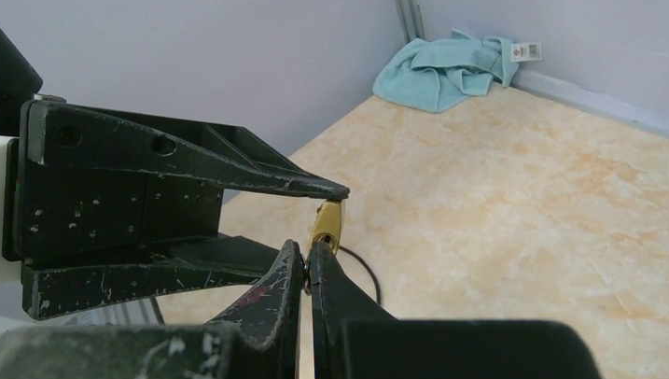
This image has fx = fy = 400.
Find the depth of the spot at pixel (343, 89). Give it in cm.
About 86.0 centimetres.
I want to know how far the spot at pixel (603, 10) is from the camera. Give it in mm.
About 560 millimetres.
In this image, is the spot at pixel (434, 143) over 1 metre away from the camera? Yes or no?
No.
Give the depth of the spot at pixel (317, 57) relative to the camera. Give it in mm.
About 791 millimetres.
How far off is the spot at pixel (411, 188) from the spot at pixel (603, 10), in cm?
About 35.6 centimetres.
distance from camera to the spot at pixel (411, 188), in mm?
About 639 millimetres.
